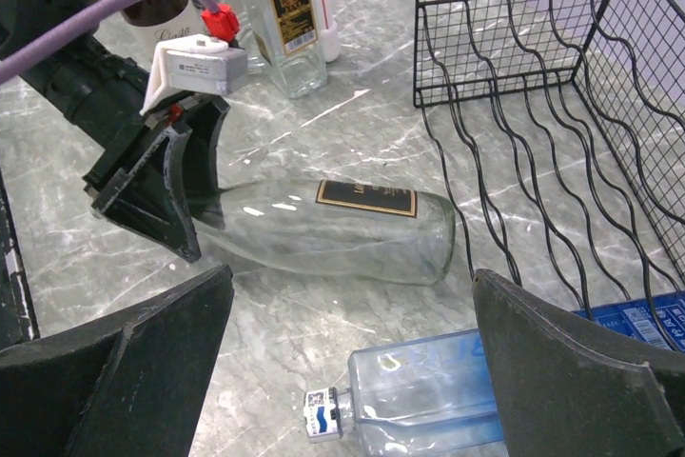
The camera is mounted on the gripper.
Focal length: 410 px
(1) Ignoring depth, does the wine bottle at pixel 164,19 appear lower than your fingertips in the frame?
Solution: no
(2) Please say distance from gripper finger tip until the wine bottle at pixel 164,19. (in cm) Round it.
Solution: 44
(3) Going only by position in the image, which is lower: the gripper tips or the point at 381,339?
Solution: the point at 381,339
